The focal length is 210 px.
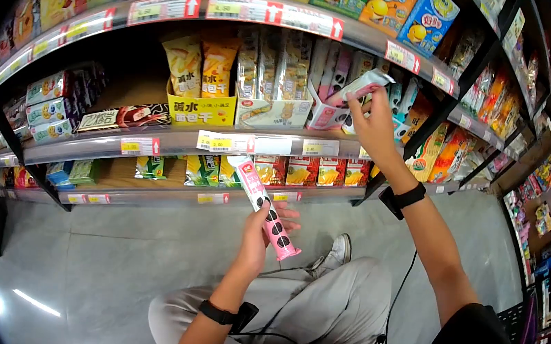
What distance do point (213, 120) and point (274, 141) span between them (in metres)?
0.136

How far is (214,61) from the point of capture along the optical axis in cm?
33.8

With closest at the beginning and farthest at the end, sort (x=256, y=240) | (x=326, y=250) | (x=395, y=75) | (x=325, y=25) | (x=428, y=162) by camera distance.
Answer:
(x=325, y=25) → (x=256, y=240) → (x=395, y=75) → (x=326, y=250) → (x=428, y=162)

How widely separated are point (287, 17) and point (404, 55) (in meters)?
0.222

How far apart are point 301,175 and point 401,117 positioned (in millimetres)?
354

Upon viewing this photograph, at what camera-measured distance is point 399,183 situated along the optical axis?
0.322 metres

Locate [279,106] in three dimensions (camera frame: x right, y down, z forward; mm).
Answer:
(7, -129, 401)

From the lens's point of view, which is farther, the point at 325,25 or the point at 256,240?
the point at 256,240

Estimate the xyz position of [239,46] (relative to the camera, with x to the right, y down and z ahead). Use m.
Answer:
(-0.073, -0.251, 0.363)

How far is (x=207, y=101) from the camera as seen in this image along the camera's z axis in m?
0.360

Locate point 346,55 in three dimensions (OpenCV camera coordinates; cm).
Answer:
(16.4, -27.9, 42.5)

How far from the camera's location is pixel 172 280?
0.508 meters

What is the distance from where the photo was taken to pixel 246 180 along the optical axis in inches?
14.32

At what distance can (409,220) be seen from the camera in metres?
0.320

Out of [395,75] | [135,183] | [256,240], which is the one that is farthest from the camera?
[135,183]

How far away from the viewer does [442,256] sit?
9.91 inches

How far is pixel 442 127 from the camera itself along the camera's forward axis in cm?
70.5

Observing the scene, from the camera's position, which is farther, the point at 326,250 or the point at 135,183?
the point at 326,250

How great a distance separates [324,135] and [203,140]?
0.279m

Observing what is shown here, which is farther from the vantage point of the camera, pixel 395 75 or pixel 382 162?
pixel 395 75

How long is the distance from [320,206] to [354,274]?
0.381m

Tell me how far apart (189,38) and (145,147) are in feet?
0.771

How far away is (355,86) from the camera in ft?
1.103
